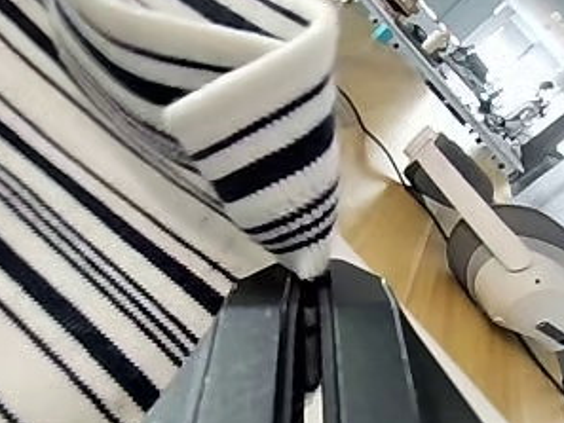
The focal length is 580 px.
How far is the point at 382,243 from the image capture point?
49.6 cm

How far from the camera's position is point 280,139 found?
2.95 inches

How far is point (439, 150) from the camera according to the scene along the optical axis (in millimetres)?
620

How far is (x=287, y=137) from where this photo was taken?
0.248 ft

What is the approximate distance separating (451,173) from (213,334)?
56.0 centimetres

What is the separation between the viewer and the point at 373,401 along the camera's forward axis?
6.1cm

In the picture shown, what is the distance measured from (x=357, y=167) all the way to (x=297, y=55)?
0.534 meters

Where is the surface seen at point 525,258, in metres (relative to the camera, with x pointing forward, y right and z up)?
(0.528, 0.229, -0.045)

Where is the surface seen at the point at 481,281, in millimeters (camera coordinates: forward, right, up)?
(541, 192, -68)

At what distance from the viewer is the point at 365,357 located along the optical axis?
0.216 feet

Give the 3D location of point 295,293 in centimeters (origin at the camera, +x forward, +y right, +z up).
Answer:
(8.0, 0.2, -1.1)

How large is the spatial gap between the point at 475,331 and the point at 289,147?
1.611 ft

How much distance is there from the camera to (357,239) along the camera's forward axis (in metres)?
0.459

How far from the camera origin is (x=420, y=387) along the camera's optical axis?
0.063 meters

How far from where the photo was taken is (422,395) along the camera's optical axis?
2.44 inches

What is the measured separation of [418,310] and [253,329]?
0.402 m
